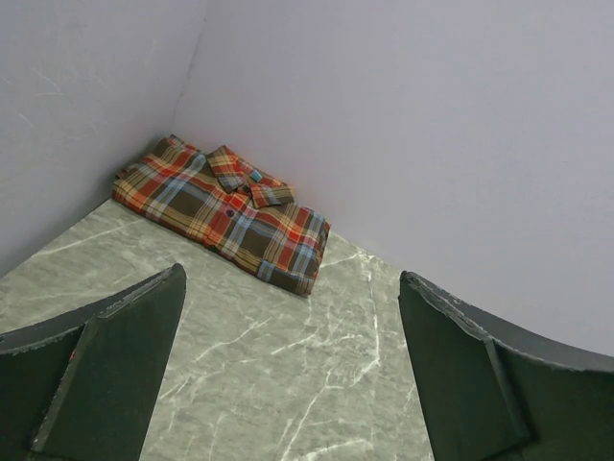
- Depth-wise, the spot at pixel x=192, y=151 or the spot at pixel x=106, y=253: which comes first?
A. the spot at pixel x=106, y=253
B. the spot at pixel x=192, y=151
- A
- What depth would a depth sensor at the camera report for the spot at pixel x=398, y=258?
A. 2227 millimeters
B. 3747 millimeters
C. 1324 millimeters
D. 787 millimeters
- D
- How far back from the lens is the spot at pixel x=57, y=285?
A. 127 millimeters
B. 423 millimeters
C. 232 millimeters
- B
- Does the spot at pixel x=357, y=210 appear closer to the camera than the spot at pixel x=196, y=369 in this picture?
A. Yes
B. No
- B
